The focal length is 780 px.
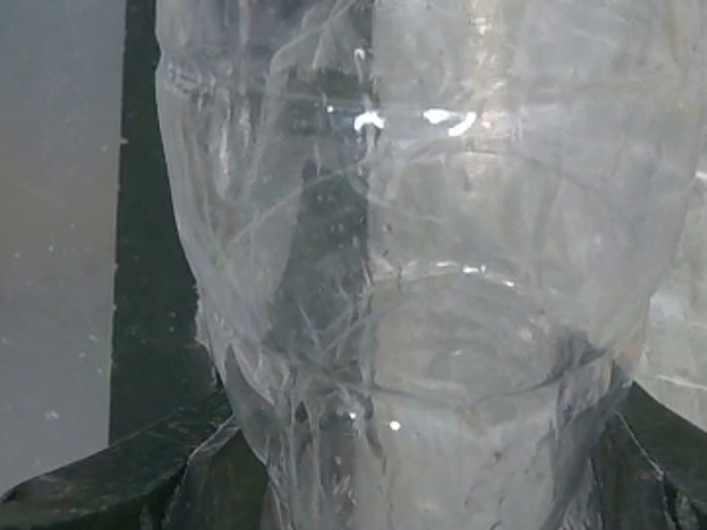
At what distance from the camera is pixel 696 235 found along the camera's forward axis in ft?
0.908

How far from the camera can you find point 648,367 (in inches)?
11.02

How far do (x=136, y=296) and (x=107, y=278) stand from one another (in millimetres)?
18

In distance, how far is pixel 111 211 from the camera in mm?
370

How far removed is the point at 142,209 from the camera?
1.191 ft

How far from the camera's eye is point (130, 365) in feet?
1.177

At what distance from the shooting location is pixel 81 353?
1.212 ft

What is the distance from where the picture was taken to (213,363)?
1.127 ft

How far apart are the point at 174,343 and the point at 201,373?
0.019 meters

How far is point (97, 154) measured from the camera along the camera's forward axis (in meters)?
0.375

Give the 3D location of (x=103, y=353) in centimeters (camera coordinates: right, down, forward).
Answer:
(-11.0, 4.0, 36.5)

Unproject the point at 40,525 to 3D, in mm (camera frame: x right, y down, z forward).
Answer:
(-24, 20, 64)

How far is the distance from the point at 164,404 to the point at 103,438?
0.113 ft

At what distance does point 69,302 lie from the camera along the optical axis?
1.228 feet

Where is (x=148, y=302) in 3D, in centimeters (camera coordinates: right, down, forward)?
(-8.9, 1.6, 35.8)
